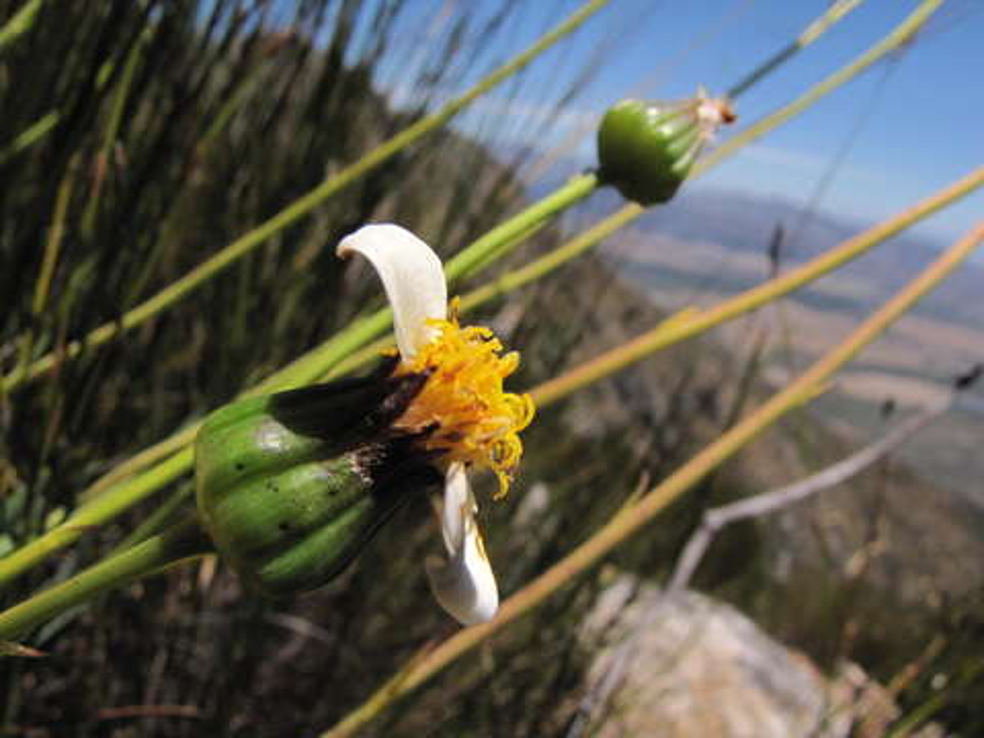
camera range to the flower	73 millimetres
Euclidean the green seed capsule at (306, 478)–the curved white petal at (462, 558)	9 millimetres
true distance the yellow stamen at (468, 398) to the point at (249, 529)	15 millimetres
